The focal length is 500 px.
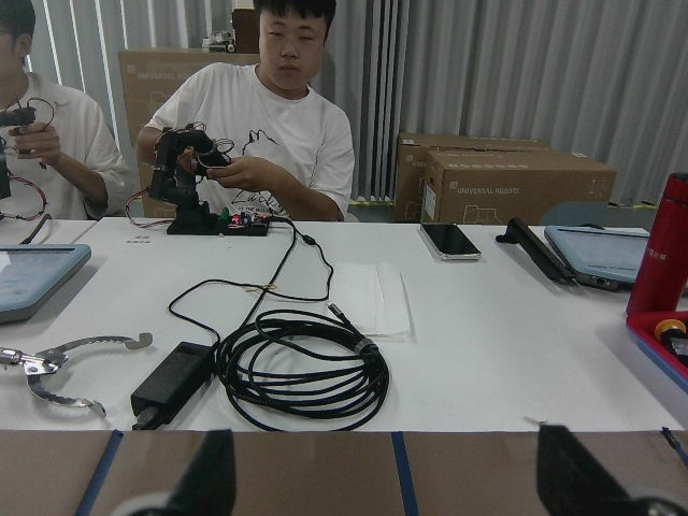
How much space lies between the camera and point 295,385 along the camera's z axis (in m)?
0.586

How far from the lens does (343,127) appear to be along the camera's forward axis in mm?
1410

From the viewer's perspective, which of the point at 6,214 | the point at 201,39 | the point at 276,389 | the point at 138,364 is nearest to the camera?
the point at 276,389

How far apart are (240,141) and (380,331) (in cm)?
82.0

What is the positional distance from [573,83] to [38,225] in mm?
3152

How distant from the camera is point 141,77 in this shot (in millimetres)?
2556

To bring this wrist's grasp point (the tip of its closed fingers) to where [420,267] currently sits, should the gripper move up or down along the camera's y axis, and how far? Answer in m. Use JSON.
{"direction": "up", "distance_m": 0.041}

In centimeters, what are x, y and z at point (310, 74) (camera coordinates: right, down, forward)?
(-9.5, -48.1, 131.0)

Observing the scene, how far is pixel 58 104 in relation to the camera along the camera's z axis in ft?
4.307

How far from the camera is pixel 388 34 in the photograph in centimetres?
299.3

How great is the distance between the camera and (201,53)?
8.383 ft

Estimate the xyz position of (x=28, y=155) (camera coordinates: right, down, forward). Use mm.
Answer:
(-688, -223, 1079)

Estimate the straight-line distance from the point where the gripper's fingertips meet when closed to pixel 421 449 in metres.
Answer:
0.286

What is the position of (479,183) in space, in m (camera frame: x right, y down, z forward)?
(0.680, -0.381, 2.546)

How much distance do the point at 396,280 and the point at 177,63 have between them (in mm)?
2206

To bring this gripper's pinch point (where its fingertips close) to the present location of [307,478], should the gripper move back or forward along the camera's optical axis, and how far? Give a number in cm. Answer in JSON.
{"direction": "forward", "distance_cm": 23.1}

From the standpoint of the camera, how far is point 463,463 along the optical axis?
1.344ft

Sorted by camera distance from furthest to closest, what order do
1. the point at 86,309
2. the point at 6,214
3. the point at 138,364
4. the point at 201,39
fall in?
1. the point at 201,39
2. the point at 6,214
3. the point at 86,309
4. the point at 138,364

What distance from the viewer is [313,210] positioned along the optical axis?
1294mm

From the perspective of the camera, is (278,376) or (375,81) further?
(375,81)

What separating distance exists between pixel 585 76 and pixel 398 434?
3332 millimetres

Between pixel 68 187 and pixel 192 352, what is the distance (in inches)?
37.92

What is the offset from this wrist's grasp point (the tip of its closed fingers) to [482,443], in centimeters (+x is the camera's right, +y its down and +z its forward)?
(10.5, 10.2, 27.0)

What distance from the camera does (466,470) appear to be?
40.4cm

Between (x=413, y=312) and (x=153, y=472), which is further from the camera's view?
(x=413, y=312)

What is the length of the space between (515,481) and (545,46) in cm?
323.3
